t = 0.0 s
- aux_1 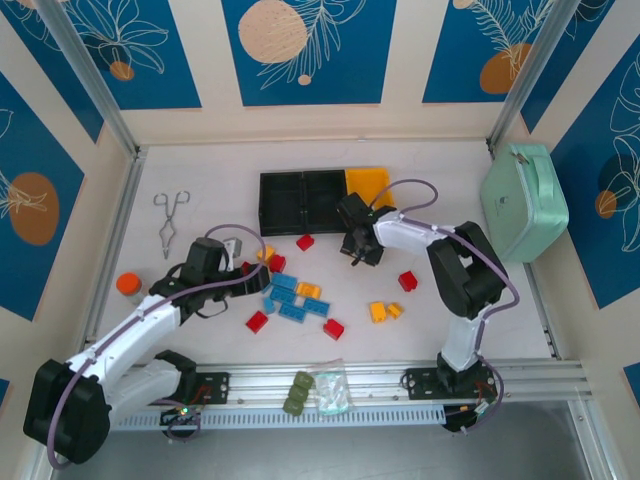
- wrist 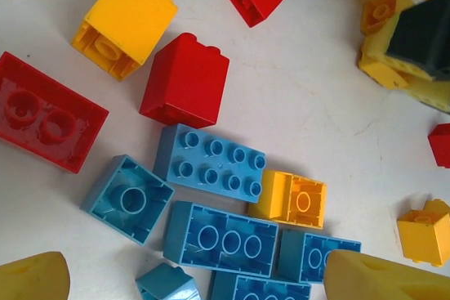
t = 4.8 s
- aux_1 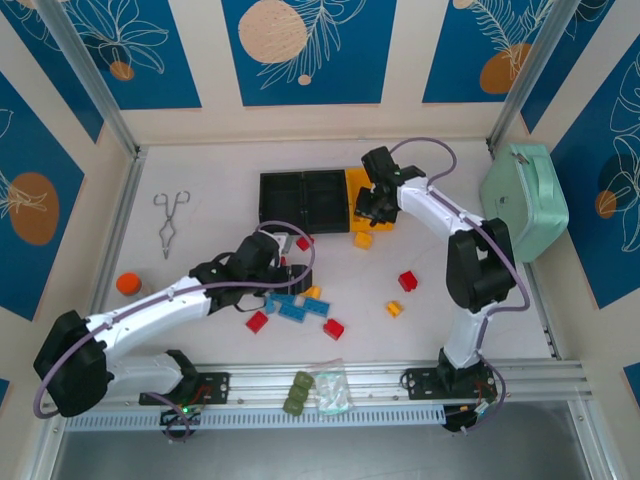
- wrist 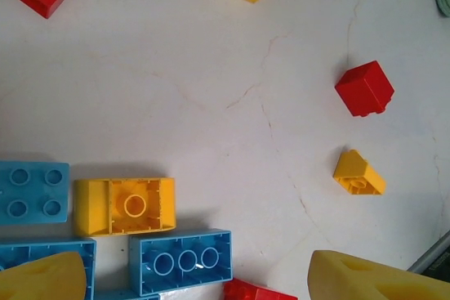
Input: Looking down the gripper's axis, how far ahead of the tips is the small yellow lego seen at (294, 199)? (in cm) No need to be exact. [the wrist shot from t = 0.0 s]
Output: About 10cm.
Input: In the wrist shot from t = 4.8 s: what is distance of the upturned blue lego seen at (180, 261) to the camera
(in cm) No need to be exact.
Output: The upturned blue lego seen at (180, 261) sits about 20cm away.
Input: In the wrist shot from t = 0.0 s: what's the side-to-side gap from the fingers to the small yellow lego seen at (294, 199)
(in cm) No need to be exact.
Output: 7cm right, approximately.
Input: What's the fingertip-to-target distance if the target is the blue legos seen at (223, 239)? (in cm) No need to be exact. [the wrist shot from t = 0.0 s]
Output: Roughly 8cm.
